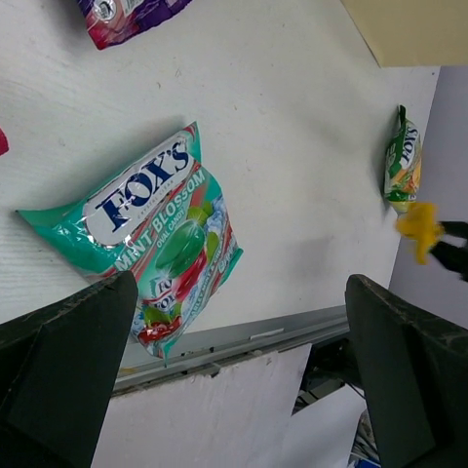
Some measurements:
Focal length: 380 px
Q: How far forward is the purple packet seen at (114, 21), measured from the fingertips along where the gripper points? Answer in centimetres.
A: 13.6 centimetres
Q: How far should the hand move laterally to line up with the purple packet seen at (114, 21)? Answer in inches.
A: 2.8 inches to the left
